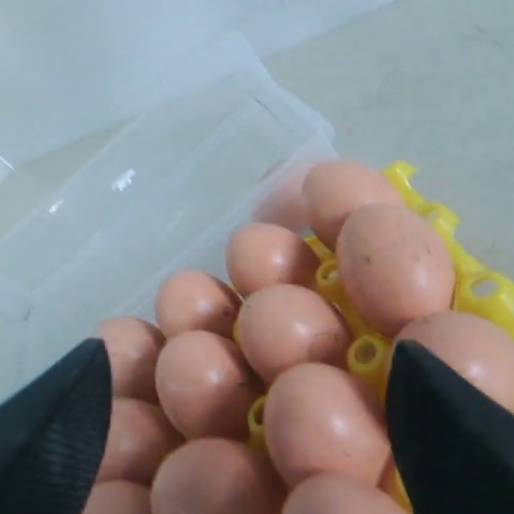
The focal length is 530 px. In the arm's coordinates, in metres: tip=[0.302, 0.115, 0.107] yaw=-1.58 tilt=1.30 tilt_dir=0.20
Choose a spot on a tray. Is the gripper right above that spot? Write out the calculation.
Tray: pixel (483, 285)
Where the gripper would land: (391, 490)
Offset right in the picture: about 0.046 m
Offset up in the picture: about 0.065 m
Picture right, in the arm's axes = (cos(yaw), sin(yaw)) = (cos(-1.58), sin(-1.58)) = (-0.009, -1.000)
Picture up, in the arm's axes = (-sin(yaw), cos(yaw)) = (1.000, -0.009)
Move = offset right * picture right + offset up * picture up = 0.046 * (-0.009, -1.000) + 0.065 * (1.000, -0.009) = (0.065, -0.047) m
New position = tip + move = (0.302, 0.115) + (0.065, -0.047) = (0.367, 0.068) m
Distance to move = sqrt(0.065^2 + (-0.047)^2) = 0.080 m
Lined up (within 0.02 m)? 0.080 >= 0.02, so no
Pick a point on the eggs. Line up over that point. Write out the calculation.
Eggs: pixel (283, 327)
Where the gripper would land: (391, 490)
Offset right in the picture: about -0.026 m
Offset up in the picture: about 0.066 m
Picture right, in the arm's axes = (cos(yaw), sin(yaw)) = (cos(-1.58), sin(-1.58)) = (-0.009, -1.000)
Picture up, in the arm's axes = (-sin(yaw), cos(yaw)) = (1.000, -0.009)
Move = offset right * picture right + offset up * picture up = -0.026 * (-0.009, -1.000) + 0.066 * (1.000, -0.009) = (0.066, 0.025) m
New position = tip + move = (0.302, 0.115) + (0.066, 0.025) = (0.368, 0.140) m
Distance to move = sqrt(0.066^2 + 0.025^2) = 0.071 m
Already lined up (within 0.02 m)? 0.071 >= 0.02, so no
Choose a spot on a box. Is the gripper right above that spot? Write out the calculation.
Box: pixel (128, 182)
Where the gripper would land: (391, 490)
Offset right in the picture: about -0.221 m
Offset up in the picture: about 0.376 m
Picture right, in the arm's axes = (cos(yaw), sin(yaw)) = (cos(-1.58), sin(-1.58)) = (-0.009, -1.000)
Picture up, in the arm's axes = (-sin(yaw), cos(yaw)) = (1.000, -0.009)
Move = offset right * picture right + offset up * picture up = -0.221 * (-0.009, -1.000) + 0.376 * (1.000, -0.009) = (0.378, 0.218) m
New position = tip + move = (0.302, 0.115) + (0.378, 0.218) = (0.680, 0.333) m
Distance to move = sqrt(0.378^2 + 0.218^2) = 0.436 m
Lined up (within 0.02 m)? 0.436 >= 0.02, so no
